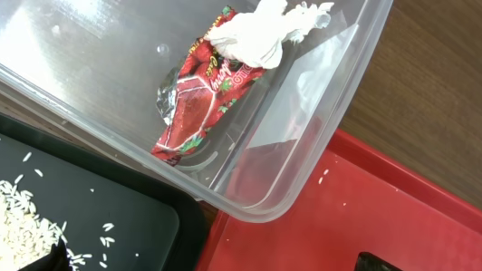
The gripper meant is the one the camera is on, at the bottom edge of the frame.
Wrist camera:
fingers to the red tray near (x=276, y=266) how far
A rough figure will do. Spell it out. sixteen centimetres
